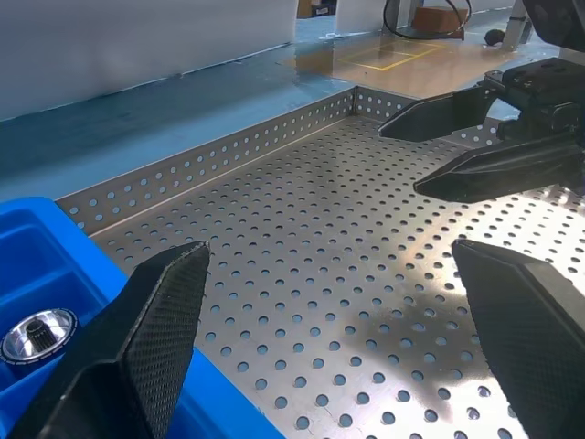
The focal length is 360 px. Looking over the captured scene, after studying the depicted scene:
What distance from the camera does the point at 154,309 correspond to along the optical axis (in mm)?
69

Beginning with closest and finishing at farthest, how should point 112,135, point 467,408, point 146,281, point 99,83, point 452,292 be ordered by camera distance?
point 146,281 < point 467,408 < point 452,292 < point 112,135 < point 99,83

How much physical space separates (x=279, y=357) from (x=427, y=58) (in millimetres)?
779

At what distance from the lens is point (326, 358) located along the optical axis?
0.198 metres

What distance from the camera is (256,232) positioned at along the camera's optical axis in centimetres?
29.5

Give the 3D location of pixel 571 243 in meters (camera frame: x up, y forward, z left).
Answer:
(-0.017, 0.278, -0.217)

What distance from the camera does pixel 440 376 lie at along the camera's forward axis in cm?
18.8

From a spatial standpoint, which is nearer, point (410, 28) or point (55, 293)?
point (55, 293)

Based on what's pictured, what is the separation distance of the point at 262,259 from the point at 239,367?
0.088 metres

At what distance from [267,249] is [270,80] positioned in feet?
1.531

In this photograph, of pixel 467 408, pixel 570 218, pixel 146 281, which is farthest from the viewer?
pixel 570 218

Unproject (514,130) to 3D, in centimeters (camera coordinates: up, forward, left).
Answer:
(5.6, 21.8, -13.5)

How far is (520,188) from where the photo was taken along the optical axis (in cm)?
17.6

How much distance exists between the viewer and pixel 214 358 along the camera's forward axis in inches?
7.88

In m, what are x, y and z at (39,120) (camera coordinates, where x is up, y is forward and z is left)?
(0.145, 0.504, 0.364)

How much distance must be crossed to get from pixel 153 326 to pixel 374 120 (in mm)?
470

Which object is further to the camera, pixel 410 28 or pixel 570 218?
pixel 410 28

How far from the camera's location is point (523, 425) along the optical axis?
73 mm

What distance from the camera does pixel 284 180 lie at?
0.362m

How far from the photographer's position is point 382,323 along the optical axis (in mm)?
217

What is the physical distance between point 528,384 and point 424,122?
196mm

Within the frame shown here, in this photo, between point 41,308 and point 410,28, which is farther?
point 410,28

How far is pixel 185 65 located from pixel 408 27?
694 millimetres
